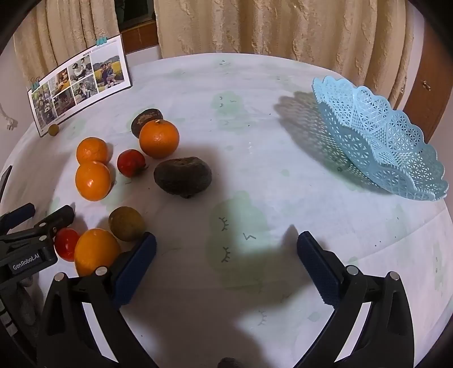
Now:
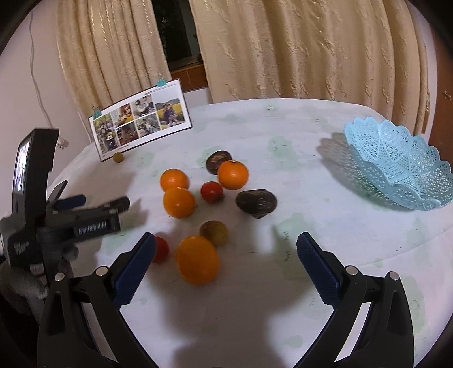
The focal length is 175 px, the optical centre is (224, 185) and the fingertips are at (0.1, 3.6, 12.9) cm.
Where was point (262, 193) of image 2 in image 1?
[189, 163]
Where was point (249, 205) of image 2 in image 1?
[170, 182]
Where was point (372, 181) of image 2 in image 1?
[348, 152]
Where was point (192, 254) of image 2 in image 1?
[86, 257]
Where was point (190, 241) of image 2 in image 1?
[88, 237]
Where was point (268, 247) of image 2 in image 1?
[200, 241]
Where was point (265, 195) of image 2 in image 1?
[192, 166]
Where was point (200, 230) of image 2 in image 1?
[108, 220]
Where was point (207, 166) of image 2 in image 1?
[133, 130]
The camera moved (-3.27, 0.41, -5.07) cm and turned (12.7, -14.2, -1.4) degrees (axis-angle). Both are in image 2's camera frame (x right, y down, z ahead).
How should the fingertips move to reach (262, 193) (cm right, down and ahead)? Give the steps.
Match in image 1: (189, 163)
Lens distortion: small
With the camera's turn undone = (189, 163) rotated by (-12.7, 14.2, 1.4) degrees = (233, 202)
Shift in x = 233 - 262 = -29 px
Pixels from centre = 233 - 224 = 9 px
Depth = (focal length * move right - pixels from centre * move ahead) / shift = (175 * (-3.27) - 9 * (-5.07)) / (-29) = (-572.25 - (-45.63)) / (-29) = -526.62 / (-29) = 18.2 cm
Right of the camera = (x - centre x) * depth / focal length = (262 - 224) * 18.2 / 175 = 4.0 cm
Down from the camera = (y - centre y) * depth / focal length = (193 - 185) * 18.2 / 175 = 0.8 cm
From the fingertips = (right, down, depth) - fingertips = (4.0, 0.8, 18.2) - (0.1, 3.6, 12.9) = (3.9, -2.8, 5.3) cm
Between the fingers? no
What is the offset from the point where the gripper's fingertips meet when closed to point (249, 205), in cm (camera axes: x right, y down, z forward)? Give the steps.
Match in image 1: (170, 182)
Lens distortion: small
With the camera's turn undone = (170, 182) rotated by (-12.7, 14.2, 1.4) degrees = (214, 220)
Shift in x = 214 - 249 = -35 px
Pixels from centre = 214 - 224 = -10 px
Depth = (focal length * move right - pixels from centre * move ahead) / shift = (175 * (-3.27) - (-10) * (-5.07)) / (-35) = (-572.25 - 50.7) / (-35) = -622.95 / (-35) = 17.8 cm
Right of the camera = (x - centre x) * depth / focal length = (249 - 224) * 17.8 / 175 = 2.5 cm
Down from the camera = (y - centre y) * depth / focal length = (205 - 185) * 17.8 / 175 = 2.0 cm
From the fingertips = (right, down, depth) - fingertips = (2.5, 2.0, 17.8) - (0.1, 3.6, 12.9) = (2.4, -1.6, 4.9) cm
Between the fingers? no
